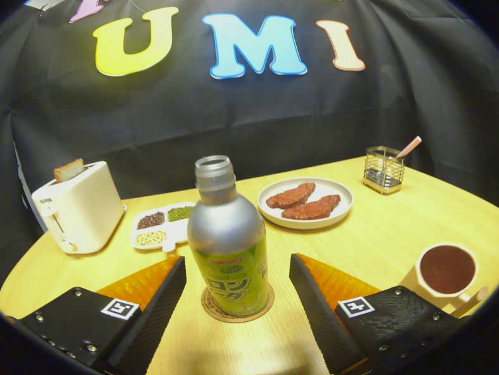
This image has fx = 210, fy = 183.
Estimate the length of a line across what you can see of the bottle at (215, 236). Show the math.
Actual size ≈ 5.5 cm
Edges: (188, 238), (265, 234)
Size in pixels = sqrt((265 - 188)^2 + (238 - 234)^2) = 77 px
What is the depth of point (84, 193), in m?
0.302
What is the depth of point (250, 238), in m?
0.135
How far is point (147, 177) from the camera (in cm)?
62.4
